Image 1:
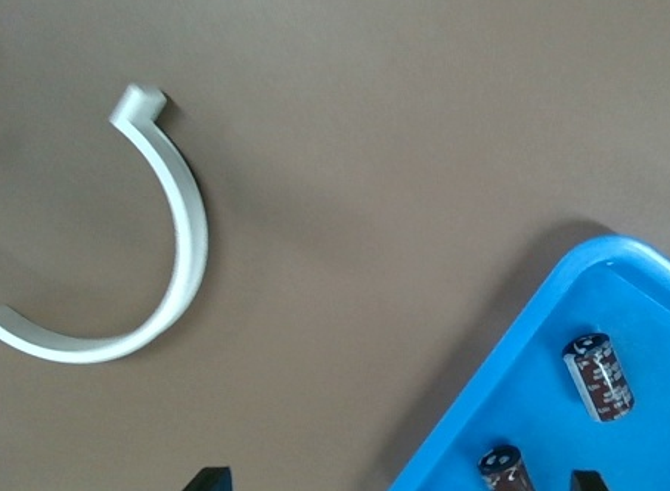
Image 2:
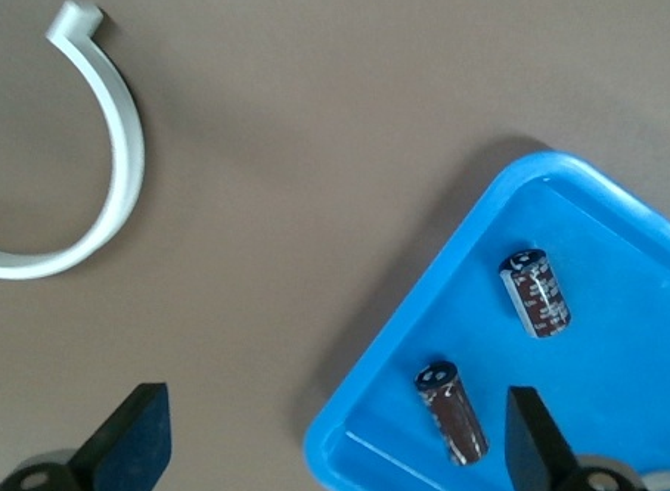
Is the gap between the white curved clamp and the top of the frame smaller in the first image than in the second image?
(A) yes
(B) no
B
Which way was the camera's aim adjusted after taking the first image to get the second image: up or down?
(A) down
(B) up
A
